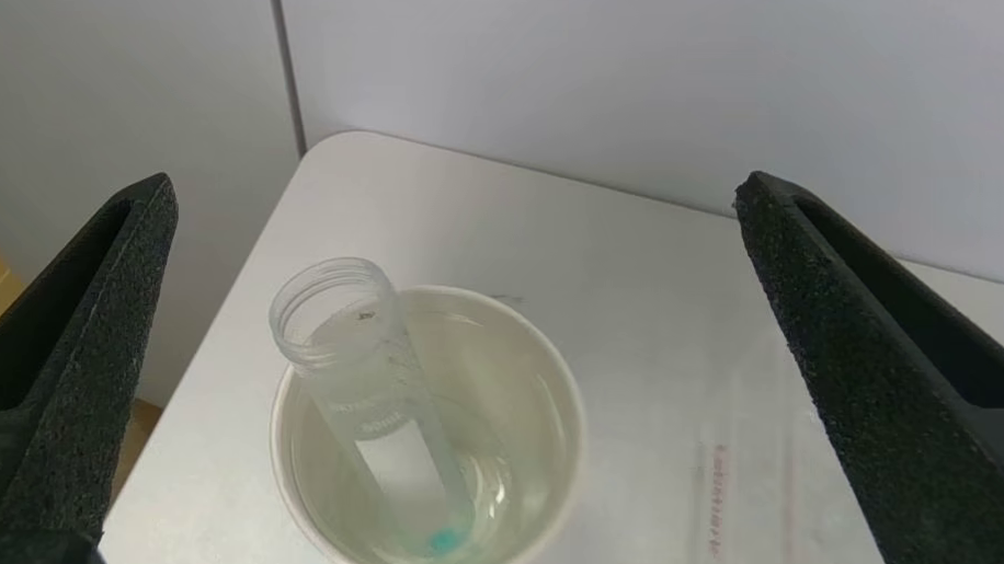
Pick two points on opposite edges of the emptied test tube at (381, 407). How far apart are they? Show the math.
Real size ≈ 2.9 cm
Endpoints: (334, 435), (424, 383)
Size in the image = √((424 - 334)² + (435 - 383)²) = 104 px
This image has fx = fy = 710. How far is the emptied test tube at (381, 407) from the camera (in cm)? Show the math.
Distance = focal length × real size / size in the image = 710 × 2.9 / 104 = 19.8 cm
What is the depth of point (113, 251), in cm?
9.9
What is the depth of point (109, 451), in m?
0.094
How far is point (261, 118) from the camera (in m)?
0.391
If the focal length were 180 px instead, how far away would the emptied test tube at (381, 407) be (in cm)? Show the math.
Distance = focal length × real size / size in the image = 180 × 2.9 / 104 = 5.0 cm
